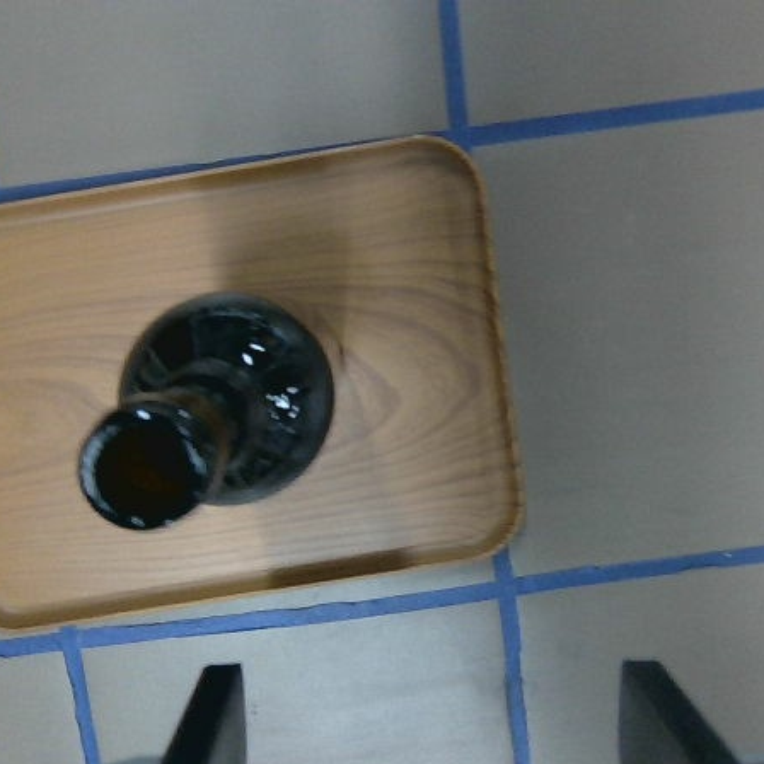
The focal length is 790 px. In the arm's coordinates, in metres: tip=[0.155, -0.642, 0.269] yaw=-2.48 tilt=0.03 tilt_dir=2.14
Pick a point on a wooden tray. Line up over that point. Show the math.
Wooden tray: at (19, 302)
Where the gripper would land: (392, 453)
Offset right in the image: about -0.193 m
Offset up in the image: about 0.081 m
Image right, in the arm's axes = (cos(yaw), sin(yaw)) = (cos(-2.48), sin(-2.48)) = (-0.789, -0.614)
Image up, in the arm's axes = (-sin(yaw), cos(yaw)) = (0.614, -0.789)
Move = offset right * image right + offset up * image up = -0.193 * (-0.789, -0.614) + 0.081 * (0.614, -0.789) = (0.202, 0.055) m
New position = tip + move = (0.155, -0.642) + (0.202, 0.055) = (0.357, -0.587) m
Distance to move = sqrt(0.202^2 + 0.055^2) = 0.209 m
Lined up before moving (within 0.02 m)? 0.209 >= 0.02, so no
